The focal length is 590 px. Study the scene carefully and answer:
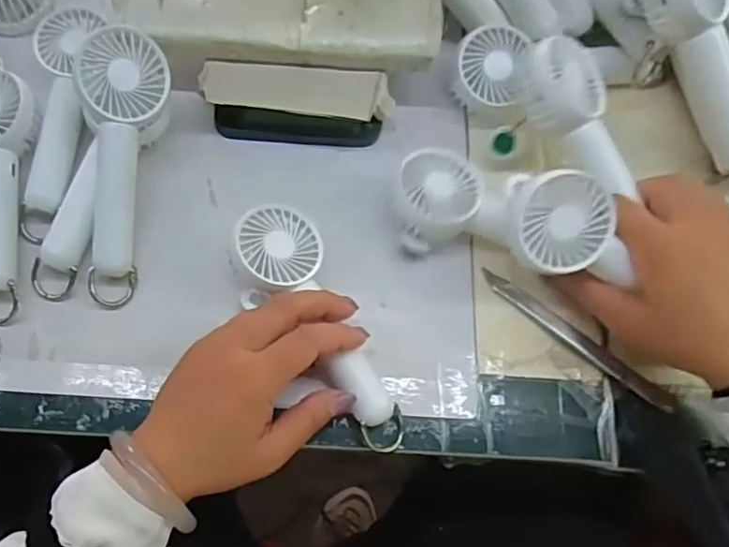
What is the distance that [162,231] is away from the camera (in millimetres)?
381

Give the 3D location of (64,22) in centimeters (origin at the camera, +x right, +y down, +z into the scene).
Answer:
(-21.2, -17.4, 40.4)

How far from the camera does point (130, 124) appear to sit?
36.2cm

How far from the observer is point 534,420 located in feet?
1.267

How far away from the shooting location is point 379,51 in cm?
41.0

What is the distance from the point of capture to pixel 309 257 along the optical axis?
14.58 inches

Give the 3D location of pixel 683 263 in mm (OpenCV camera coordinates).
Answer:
(165, -2, 357)

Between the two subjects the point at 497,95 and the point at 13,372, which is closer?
the point at 13,372

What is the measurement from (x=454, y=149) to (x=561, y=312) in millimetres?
136

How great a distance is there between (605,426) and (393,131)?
242mm

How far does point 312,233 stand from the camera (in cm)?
38.1

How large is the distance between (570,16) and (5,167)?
15.58 inches

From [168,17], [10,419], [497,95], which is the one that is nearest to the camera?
[10,419]

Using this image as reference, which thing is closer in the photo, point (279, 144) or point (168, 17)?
point (168, 17)

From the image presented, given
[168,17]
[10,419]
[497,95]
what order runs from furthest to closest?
[497,95] → [168,17] → [10,419]

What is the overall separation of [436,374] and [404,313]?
43 millimetres

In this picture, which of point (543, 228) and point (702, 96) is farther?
point (702, 96)

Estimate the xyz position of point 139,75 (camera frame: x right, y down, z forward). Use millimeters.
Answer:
(-141, -122, 363)

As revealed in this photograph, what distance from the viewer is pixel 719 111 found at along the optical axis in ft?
1.441

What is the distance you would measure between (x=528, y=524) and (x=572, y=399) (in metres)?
0.187

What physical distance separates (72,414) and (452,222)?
26.3cm

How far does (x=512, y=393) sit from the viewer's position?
1.280 ft

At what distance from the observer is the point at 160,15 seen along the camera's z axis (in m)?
0.390
